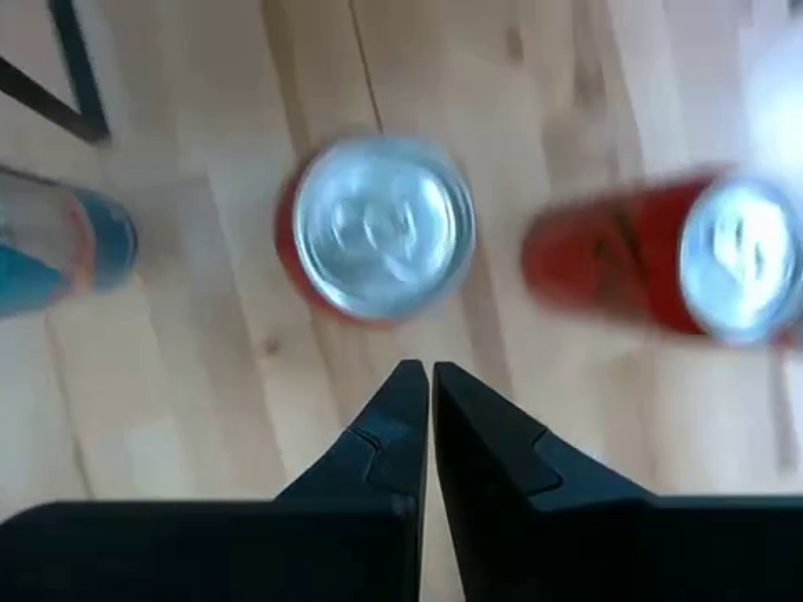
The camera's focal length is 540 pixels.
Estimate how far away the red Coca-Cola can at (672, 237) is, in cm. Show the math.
True span ≈ 5.5 cm
Edges: (655, 323), (686, 176)
Span in the image = √((686 − 655)² + (323 − 176)²) = 150 px
Distance from the camera = focal length × true span ÷ span in the image = 540 × 5.5 ÷ 150 = 19.8 cm
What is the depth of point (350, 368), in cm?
29.0
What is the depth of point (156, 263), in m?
0.268
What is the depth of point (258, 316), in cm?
27.9
